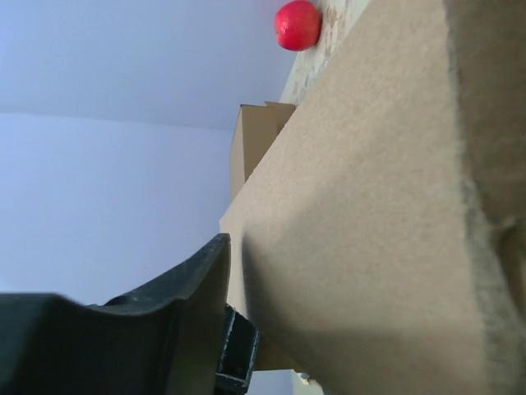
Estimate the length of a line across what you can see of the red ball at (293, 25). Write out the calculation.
Real size ≈ 7.5 cm
Edges: (274, 25), (320, 25)
Size in the image = 320 − 274 = 46 px
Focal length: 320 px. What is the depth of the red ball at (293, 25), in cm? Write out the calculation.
Depth = focal length × real size / size in the image = 320 × 7.5 / 46 = 52.2 cm
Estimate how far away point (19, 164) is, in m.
0.717
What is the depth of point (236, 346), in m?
0.247
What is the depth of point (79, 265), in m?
0.671
